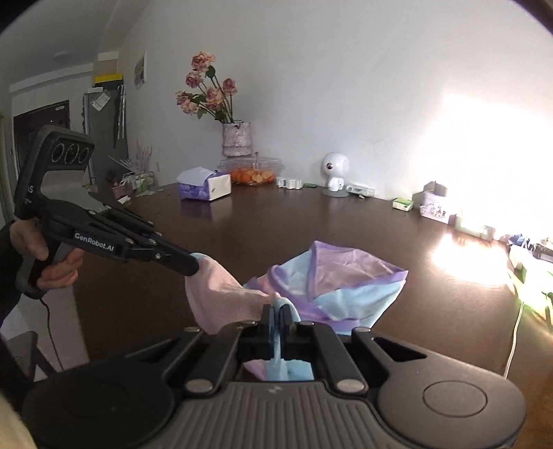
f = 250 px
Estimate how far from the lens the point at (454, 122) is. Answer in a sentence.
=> I'd estimate 502 mm.
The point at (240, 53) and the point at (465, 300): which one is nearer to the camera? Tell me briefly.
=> The point at (465, 300).
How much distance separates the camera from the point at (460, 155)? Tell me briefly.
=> Around 526 mm.
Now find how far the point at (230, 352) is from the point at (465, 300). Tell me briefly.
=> approx 354 mm
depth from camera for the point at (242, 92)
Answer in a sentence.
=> I'd estimate 1024 mm.
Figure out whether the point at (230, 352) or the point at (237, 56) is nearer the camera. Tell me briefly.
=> Closer: the point at (230, 352)
